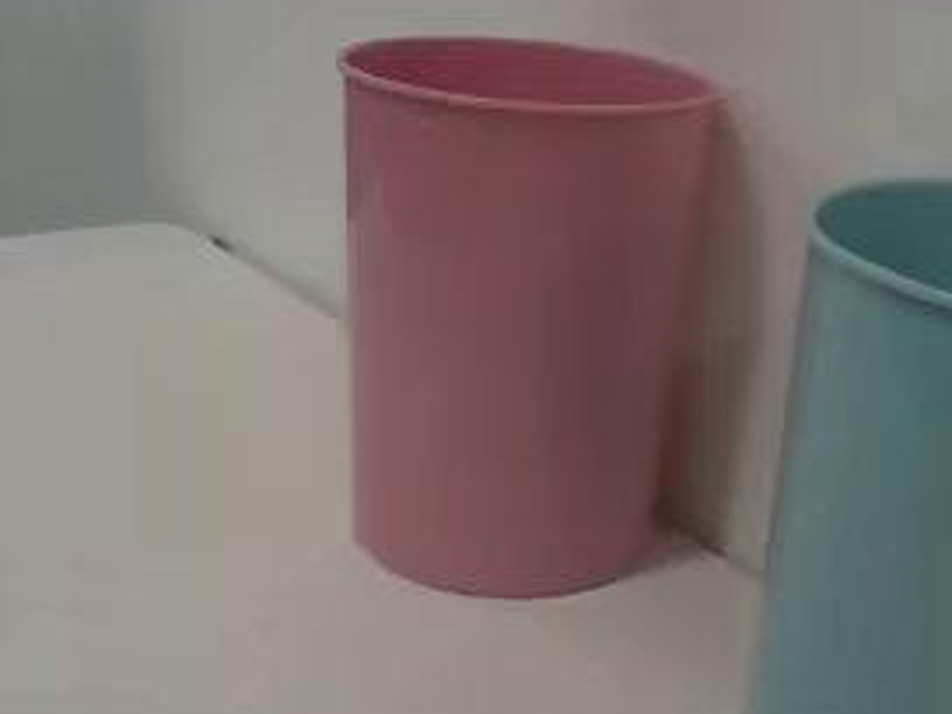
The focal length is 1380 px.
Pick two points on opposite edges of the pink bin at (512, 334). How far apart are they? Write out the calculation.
Actual span ≈ 26.1 cm
Opposite edges: (532, 43), (532, 596)
Apparent span = 596 − 43 = 553 px
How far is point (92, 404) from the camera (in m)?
0.785
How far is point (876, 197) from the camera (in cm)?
45.6
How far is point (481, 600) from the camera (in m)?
0.635
